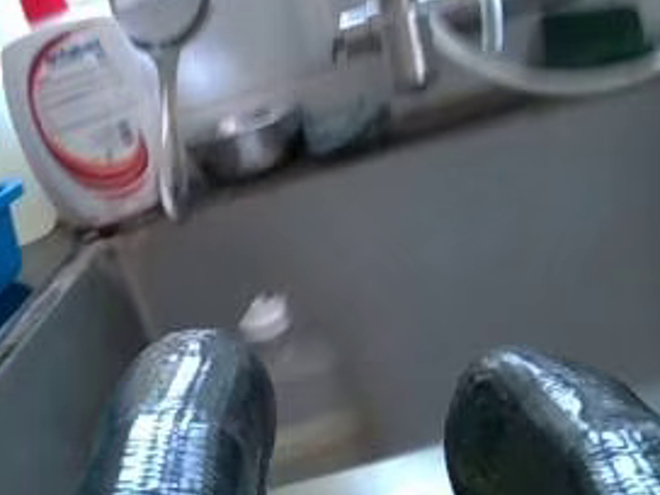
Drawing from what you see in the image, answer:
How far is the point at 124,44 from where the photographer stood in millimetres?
632

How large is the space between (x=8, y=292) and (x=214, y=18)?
0.227 meters

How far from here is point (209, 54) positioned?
0.659 metres

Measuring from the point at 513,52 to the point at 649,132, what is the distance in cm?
9.9

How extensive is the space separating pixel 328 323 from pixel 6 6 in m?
0.294

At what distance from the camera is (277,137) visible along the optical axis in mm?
640

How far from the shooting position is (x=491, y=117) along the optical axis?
2.026ft

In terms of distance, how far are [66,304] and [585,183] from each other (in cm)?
32.9

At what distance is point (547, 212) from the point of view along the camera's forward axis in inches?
25.03

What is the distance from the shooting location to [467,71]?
61.3 cm

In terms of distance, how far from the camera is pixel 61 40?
0.618 meters

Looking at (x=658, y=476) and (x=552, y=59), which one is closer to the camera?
(x=658, y=476)

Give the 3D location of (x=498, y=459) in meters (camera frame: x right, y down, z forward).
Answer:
(0.016, 0.020, 0.091)

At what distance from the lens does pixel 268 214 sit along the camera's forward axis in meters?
0.637

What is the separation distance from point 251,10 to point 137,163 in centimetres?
12.6

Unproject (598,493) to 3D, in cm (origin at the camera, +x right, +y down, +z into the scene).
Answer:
(1.9, 1.8, 6.9)

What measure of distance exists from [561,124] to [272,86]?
0.622ft

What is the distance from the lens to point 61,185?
2.094ft

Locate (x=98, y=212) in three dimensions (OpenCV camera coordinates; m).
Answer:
(-0.151, -0.022, 0.637)
